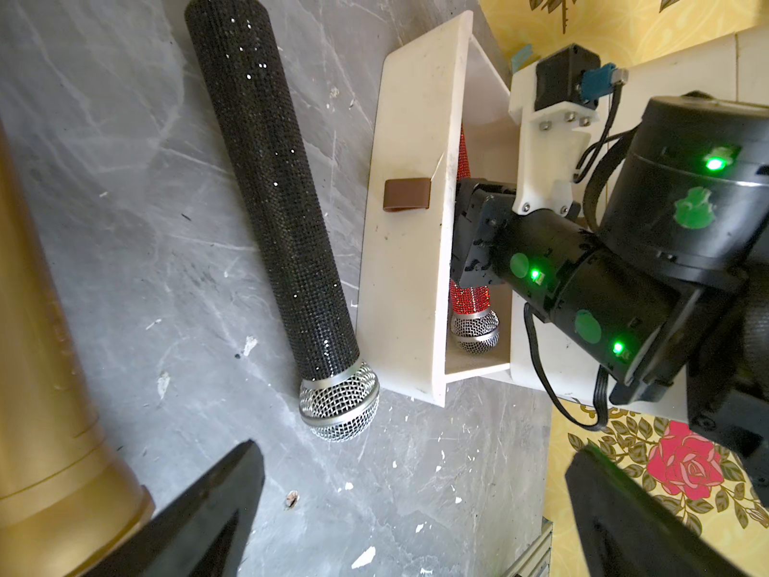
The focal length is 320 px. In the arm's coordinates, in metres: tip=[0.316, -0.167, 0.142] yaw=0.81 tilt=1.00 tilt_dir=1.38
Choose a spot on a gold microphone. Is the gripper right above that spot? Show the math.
Gold microphone: pixel (50, 499)
Going straight down, the gripper lands at: (215, 377)
Offset right in the image: about -0.063 m
Offset up in the image: about -0.016 m
Image right, in the arm's axes = (cos(yaw), sin(yaw)) = (cos(0.81), sin(0.81)) = (0.689, 0.724)
Image up, in the arm's axes = (-sin(yaw), cos(yaw)) = (-0.724, 0.689)
Move = offset right * image right + offset up * image up = -0.063 * (0.689, 0.724) + (-0.016) * (-0.724, 0.689) = (-0.032, -0.057) m
Target = tip + move = (0.316, -0.167) + (-0.032, -0.057) = (0.284, -0.224) m
Length of the move = sqrt((-0.032)^2 + (-0.057)^2) = 0.065 m
Lined up (within 0.02 m)? 0.065 >= 0.02, so no
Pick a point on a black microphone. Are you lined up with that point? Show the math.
Black microphone: pixel (229, 27)
Going straight down, the gripper lands at: (215, 377)
Offset right in the image: about -0.006 m, ignoring height (the point only appears right of the landing spot because of the viewpoint)
Offset up in the image: about 0.164 m
Image right, in the arm's axes = (cos(yaw), sin(yaw)) = (cos(0.81), sin(0.81)) = (0.689, 0.724)
Image up, in the arm's axes = (-sin(yaw), cos(yaw)) = (-0.724, 0.689)
Move = offset right * image right + offset up * image up = -0.006 * (0.689, 0.724) + 0.164 * (-0.724, 0.689) = (-0.123, 0.109) m
Target = tip + move = (0.316, -0.167) + (-0.123, 0.109) = (0.193, -0.058) m
Length of the move = sqrt((-0.123)^2 + 0.109^2) = 0.164 m
Lined up (within 0.02 m)? 0.164 >= 0.02, so no
